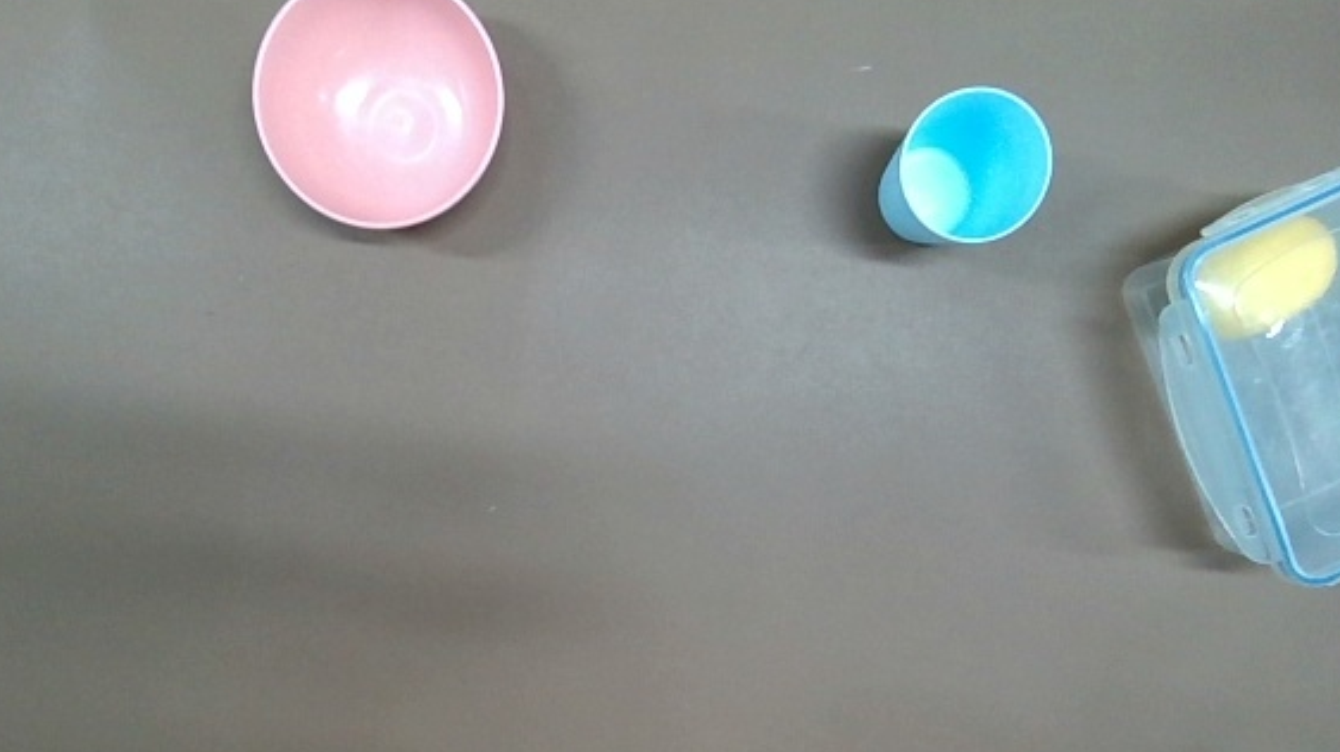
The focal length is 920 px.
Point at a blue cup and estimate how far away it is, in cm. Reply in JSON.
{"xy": [972, 170], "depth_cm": 53.2}
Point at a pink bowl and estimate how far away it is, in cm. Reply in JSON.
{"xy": [379, 74], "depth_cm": 52.7}
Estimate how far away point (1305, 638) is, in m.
0.583
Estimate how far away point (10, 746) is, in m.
0.606
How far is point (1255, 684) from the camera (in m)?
0.588
